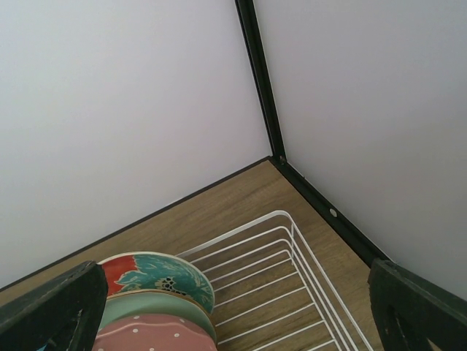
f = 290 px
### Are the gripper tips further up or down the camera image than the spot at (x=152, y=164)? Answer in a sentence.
The gripper tips are further down in the camera image.

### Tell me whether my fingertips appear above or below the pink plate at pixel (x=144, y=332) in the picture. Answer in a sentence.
The fingertips appear above the pink plate at pixel (x=144, y=332) in the picture.

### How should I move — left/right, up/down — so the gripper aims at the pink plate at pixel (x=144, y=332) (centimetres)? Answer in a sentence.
In the plane perpendicular to the gripper's axis, the tool must move to align with the pink plate at pixel (x=144, y=332) by 10.8 centimeters left and 24.1 centimeters down.

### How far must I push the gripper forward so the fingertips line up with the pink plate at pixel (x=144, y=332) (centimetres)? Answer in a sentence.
The approach depth from the fingertips to the pink plate at pixel (x=144, y=332) is about 15.4 centimeters.

